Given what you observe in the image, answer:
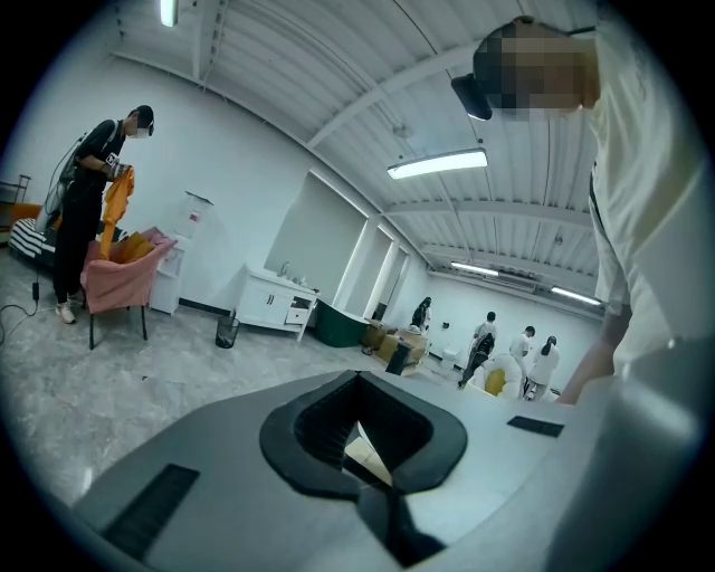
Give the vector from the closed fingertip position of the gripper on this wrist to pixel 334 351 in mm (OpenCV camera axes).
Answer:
(-407, 1030, 2550)

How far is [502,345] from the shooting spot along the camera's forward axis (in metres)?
3.543

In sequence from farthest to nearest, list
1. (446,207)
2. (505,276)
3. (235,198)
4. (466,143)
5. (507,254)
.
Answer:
1. (505,276)
2. (507,254)
3. (446,207)
4. (235,198)
5. (466,143)

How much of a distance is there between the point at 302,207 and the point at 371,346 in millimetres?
2849

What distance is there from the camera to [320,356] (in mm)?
2251

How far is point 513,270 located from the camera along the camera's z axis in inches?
128.67

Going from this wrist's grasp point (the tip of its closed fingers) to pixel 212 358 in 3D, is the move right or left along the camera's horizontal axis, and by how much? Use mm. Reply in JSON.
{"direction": "left", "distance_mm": 1335}

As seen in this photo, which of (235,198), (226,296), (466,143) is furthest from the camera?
(226,296)

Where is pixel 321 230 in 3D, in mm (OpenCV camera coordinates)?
(-653, -964, 2807)

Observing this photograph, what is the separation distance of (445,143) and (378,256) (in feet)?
8.989

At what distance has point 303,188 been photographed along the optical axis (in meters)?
2.381

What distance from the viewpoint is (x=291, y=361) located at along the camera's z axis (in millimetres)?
1820

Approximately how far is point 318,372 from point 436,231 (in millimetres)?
3528

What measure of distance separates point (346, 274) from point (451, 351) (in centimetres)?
363.3

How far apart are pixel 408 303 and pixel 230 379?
15.311ft

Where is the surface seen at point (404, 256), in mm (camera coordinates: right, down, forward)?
(1329, -853, 4701)

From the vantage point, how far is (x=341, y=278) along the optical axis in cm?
339.6

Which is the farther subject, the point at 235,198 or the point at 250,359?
the point at 235,198

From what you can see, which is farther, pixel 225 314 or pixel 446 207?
pixel 446 207

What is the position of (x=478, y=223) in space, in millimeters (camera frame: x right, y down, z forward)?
(2090, -1084, 2475)

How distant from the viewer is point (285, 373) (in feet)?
5.064

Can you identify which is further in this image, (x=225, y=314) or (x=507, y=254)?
(x=507, y=254)

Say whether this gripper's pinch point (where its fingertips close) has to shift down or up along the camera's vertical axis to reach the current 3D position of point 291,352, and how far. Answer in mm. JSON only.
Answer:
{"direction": "down", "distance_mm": 815}

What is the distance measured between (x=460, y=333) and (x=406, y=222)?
3466mm

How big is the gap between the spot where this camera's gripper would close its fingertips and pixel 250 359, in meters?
1.903

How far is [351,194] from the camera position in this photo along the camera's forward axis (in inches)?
116.65

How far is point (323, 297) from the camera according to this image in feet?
10.534
